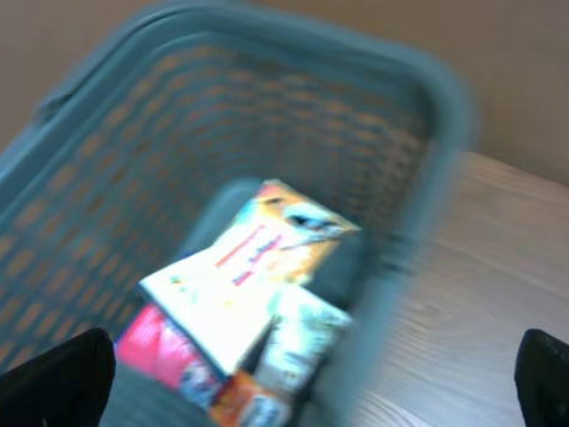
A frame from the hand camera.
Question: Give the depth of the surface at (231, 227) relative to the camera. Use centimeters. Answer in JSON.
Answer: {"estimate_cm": 46.2}

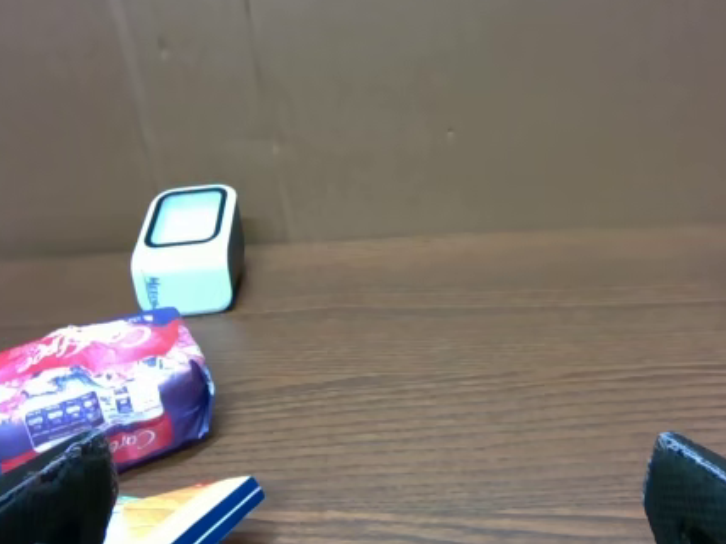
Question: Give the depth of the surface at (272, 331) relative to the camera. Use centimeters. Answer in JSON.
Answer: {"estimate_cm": 48.0}

